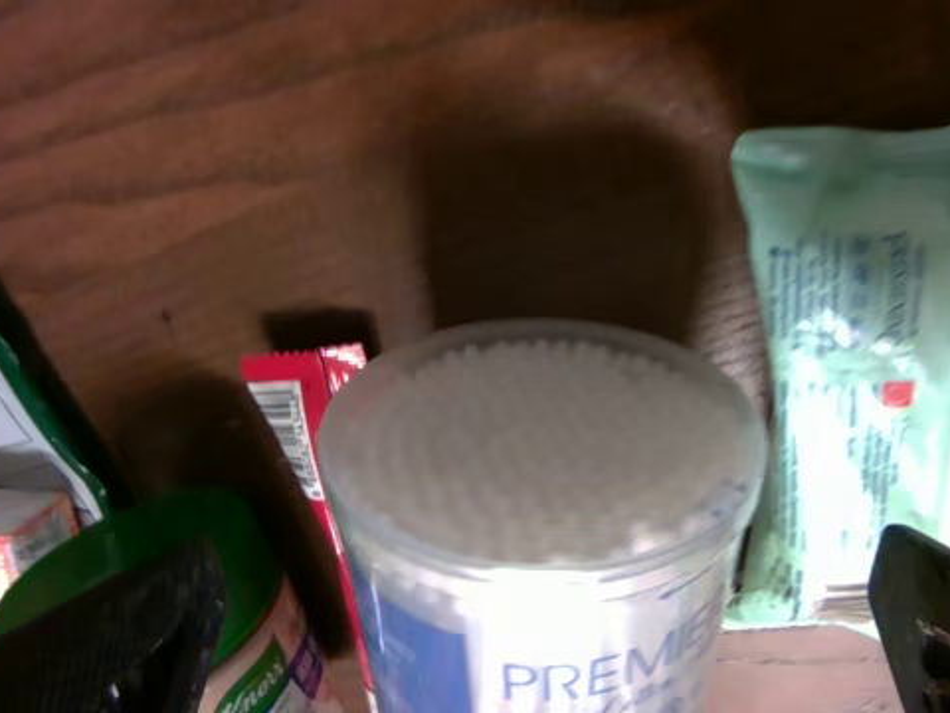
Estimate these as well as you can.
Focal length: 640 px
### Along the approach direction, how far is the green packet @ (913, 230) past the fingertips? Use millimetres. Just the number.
35

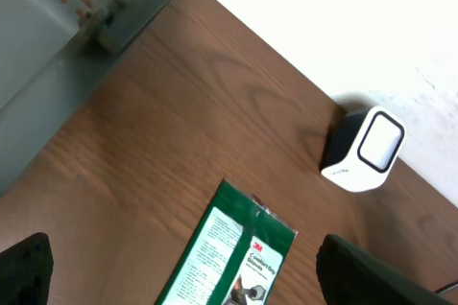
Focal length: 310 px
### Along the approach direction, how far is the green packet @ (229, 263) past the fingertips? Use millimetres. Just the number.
221

